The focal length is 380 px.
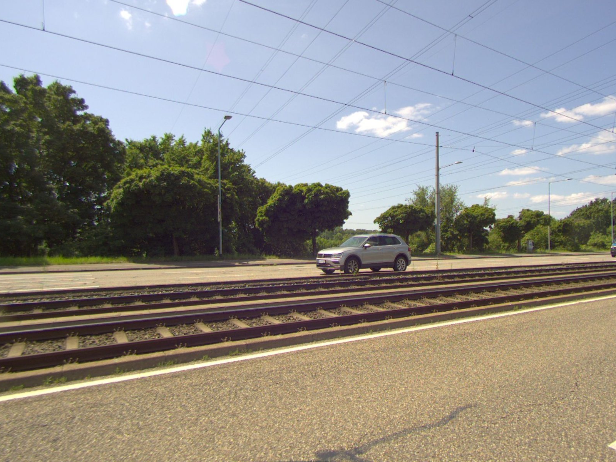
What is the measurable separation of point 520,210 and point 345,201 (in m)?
27.3

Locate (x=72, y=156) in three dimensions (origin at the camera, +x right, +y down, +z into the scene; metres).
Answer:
(-16.66, -5.05, 26.71)

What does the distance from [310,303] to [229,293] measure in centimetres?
291

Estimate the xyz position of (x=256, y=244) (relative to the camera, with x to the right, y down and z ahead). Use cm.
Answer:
(-660, 164, 4829)

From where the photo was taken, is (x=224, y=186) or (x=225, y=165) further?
(x=225, y=165)

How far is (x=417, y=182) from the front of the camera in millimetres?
42523

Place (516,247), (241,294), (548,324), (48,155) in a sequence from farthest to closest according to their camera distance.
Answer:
(516,247), (48,155), (241,294), (548,324)

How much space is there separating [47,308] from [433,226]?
111 feet

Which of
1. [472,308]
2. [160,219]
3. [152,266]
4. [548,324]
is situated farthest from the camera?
[160,219]

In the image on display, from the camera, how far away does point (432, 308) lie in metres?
8.21

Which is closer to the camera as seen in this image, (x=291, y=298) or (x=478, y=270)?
(x=291, y=298)

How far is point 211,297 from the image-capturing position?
28.6ft

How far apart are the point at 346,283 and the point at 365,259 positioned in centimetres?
300

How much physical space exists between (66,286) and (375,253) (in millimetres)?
11085

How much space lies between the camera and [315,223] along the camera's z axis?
29040 millimetres

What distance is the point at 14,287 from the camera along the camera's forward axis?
10.9m

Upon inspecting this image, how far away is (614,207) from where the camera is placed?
2585 inches

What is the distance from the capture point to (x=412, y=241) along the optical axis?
1700 cm

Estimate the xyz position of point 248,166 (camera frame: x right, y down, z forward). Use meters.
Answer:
(-7.07, -7.32, 44.70)

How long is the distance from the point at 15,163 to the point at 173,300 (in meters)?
22.3

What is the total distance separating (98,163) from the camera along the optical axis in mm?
30199

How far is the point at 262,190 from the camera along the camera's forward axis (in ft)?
153

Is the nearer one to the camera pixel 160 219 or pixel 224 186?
pixel 160 219
